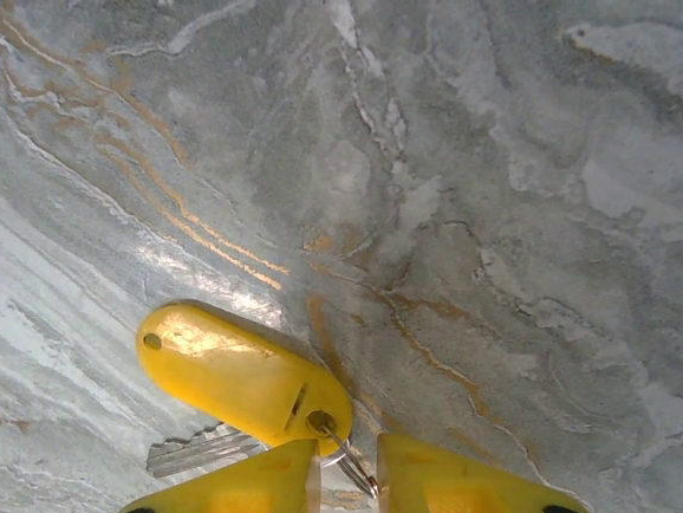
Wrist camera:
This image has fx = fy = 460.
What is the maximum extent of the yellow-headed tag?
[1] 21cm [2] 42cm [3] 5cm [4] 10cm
3
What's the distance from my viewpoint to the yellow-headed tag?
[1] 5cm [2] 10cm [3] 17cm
2
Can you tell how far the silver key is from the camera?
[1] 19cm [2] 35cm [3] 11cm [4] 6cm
3
